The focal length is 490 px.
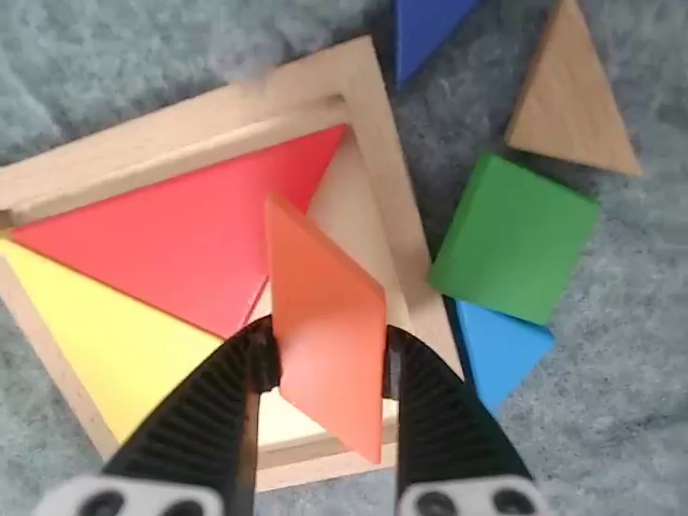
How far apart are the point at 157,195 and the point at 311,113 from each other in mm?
48

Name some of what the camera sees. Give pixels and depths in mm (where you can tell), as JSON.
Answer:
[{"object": "orange parallelogram", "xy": [324, 321]}, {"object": "green square", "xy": [516, 237], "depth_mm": 128}, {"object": "dark blue triangle", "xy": [431, 28], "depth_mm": 110}, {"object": "light blue triangle", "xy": [500, 348], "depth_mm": 144}, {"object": "plain wooden triangle", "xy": [565, 109], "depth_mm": 117}]

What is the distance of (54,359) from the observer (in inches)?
6.28

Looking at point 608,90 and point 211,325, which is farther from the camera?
point 211,325

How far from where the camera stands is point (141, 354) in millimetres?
153

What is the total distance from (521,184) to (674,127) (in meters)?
0.041

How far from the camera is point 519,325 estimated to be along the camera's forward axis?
0.462 feet

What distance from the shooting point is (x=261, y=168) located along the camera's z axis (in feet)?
0.416

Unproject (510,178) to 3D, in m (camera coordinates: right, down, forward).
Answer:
(0.042, -0.018, 0.121)

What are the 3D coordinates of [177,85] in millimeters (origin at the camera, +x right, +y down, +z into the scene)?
(-43, -44, 130)

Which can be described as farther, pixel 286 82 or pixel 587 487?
pixel 587 487

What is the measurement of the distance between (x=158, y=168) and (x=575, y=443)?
0.524 ft

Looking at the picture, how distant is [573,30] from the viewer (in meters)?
0.112

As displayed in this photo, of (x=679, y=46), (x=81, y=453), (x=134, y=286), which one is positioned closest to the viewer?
(x=679, y=46)

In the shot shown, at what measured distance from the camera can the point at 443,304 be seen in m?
0.142

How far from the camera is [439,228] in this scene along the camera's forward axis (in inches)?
5.49

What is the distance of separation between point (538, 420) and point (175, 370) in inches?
4.73

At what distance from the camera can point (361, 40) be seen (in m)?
0.112
